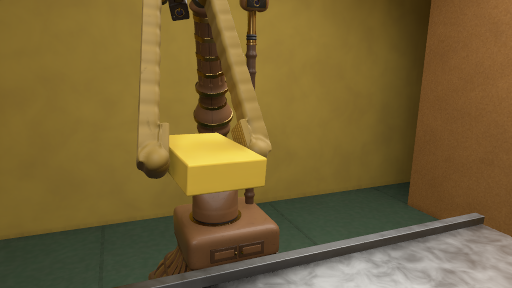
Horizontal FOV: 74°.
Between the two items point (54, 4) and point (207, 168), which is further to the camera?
point (54, 4)

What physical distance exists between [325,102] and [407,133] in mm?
1204

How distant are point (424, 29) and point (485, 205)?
6.668ft

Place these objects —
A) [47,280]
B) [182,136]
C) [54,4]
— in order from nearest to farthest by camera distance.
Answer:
[182,136] < [47,280] < [54,4]

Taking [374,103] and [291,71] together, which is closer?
[291,71]

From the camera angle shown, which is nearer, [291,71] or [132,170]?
[132,170]

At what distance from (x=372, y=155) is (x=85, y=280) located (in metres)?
2.994

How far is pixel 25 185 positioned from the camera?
2.587 meters

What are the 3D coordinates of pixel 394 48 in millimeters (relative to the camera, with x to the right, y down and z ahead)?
(1471, -1014, 3642)

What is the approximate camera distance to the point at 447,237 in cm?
94.5

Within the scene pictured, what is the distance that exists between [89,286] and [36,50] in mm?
1666

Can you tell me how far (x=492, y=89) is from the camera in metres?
2.572

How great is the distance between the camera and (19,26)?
7.796ft

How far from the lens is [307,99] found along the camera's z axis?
3.365 meters

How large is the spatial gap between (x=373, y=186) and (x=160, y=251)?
251.7 centimetres

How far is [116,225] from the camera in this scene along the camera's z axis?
286.6 cm

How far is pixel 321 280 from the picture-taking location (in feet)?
2.434

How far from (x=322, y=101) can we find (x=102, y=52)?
2.029m

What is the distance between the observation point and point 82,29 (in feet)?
8.276

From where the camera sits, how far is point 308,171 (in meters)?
3.542

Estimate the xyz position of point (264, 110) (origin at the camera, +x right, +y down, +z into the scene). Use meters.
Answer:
(0.080, -0.314, 3.213)

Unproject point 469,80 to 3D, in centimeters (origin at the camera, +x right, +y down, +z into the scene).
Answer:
(170.1, -50.6, 273.3)

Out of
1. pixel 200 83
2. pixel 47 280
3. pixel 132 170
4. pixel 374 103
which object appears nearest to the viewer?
pixel 200 83
